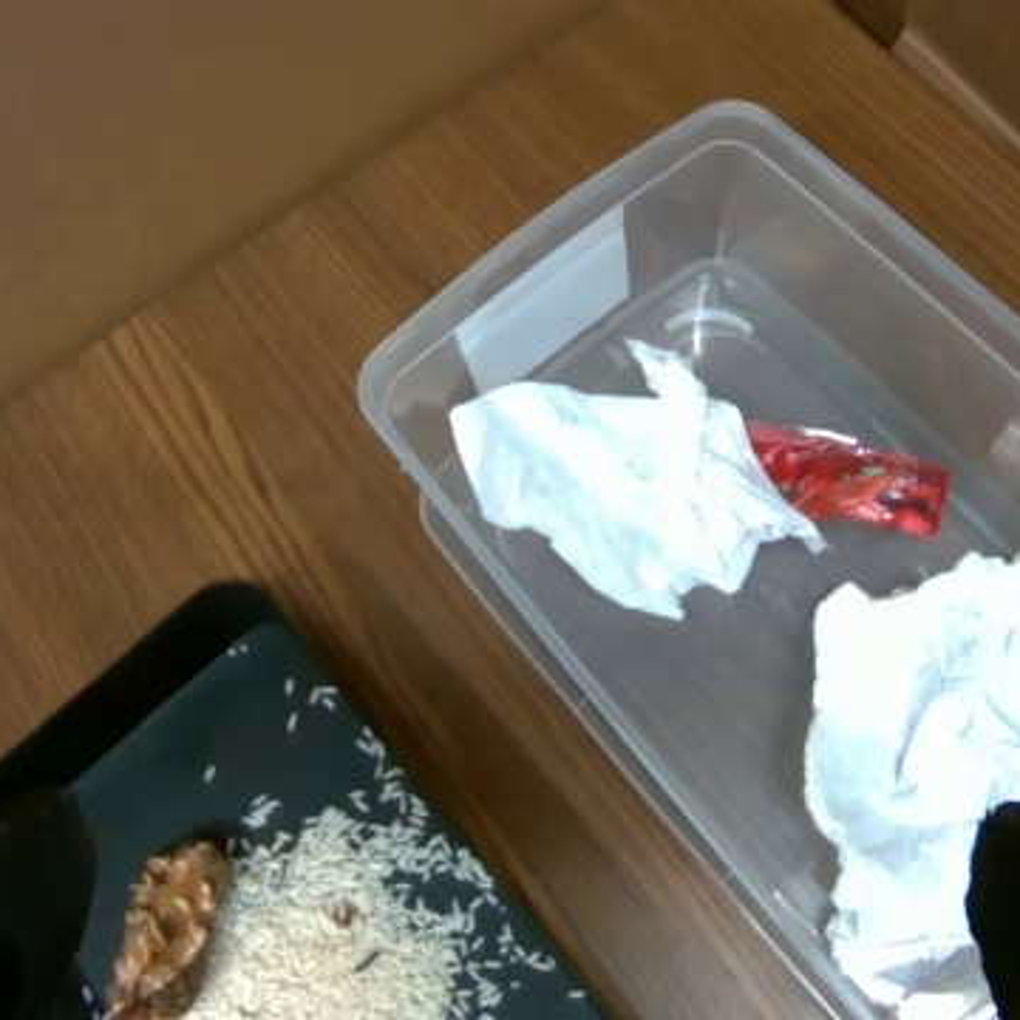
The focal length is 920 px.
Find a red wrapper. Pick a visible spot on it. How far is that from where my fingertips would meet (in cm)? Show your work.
Where the fingertips would meet: at (525, 839), depth ≈ 9.5 cm
Red wrapper: at (845, 480), depth ≈ 36.6 cm
Ahead = object depth − fingertip depth = 36.6 − 9.5 = 27.1 cm
Right of the fingertips ≈ 12.5 cm
Down from the fingertips ≈ -4.7 cm
Distance = √(ahead² + right² + down²) = √(27.1² + 12.5² + (-4.7)²) = 30.2 cm
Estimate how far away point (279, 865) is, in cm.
36.6
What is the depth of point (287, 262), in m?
0.46
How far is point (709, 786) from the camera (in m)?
0.36
